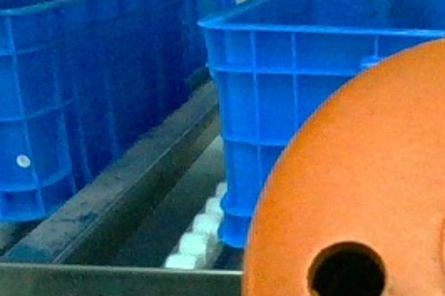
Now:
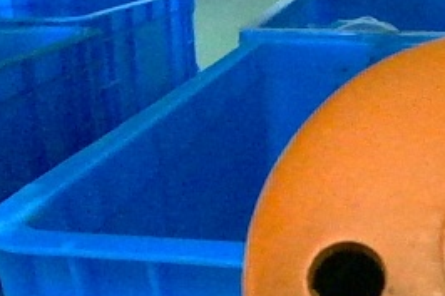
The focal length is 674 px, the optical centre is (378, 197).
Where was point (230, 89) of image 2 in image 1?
[291, 4]
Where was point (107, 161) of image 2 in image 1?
[242, 13]
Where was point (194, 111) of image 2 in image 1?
[275, 7]
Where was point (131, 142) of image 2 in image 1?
[250, 9]
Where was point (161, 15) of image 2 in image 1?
out of view
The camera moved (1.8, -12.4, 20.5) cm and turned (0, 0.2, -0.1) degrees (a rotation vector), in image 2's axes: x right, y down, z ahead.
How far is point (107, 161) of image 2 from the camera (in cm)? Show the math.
In image 1: (242, 13)
Lens distortion: small
Without the rotation = (242, 13) rotated by (0, -0.2, 0.1) degrees = (240, 13)
Parallax in y = 13 − 161 = -148 px
Pixels from centre = 13 − 197 = -184 px
Depth = (focal length × move down − pixels from centre × move ahead) / parallax = (674 × (-12.4) − (-184) × 20.5) / (-148) = (-8357.6 − (-3772)) / (-148) = -4585.6 / (-148) = 31.0 cm
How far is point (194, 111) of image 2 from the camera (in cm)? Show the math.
In image 1: (275, 7)
Lens distortion: small
Without the rotation = (275, 7) rotated by (0, -0.2, 0.1) degrees = (273, 7)
Parallax in y = 7 − 111 = -104 px
Pixels from centre = 7 − 197 = -190 px
Depth = (focal length × move down − pixels from centre × move ahead) / parallax = (674 × (-12.4) − (-190) × 20.5) / (-104) = (-8357.6 − (-3895)) / (-104) = -4462.6 / (-104) = 42.9 cm
